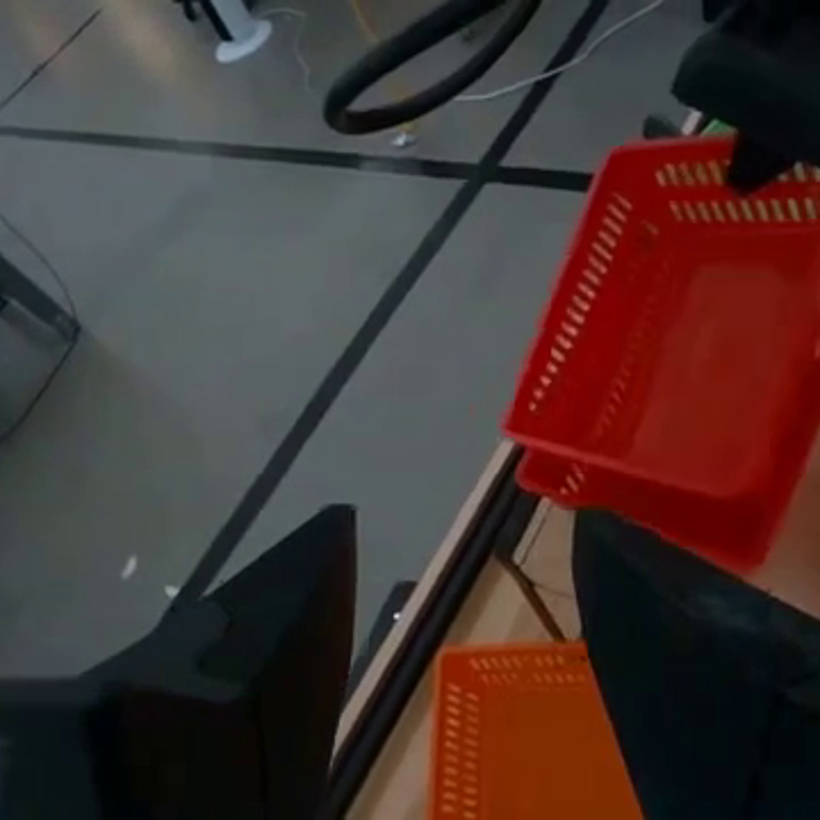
The displacement from the fingertips to the orange basket seen at (525, 748) in the end-effector frame is 62 millimeters right, 304 millimeters down and 273 millimeters forward.
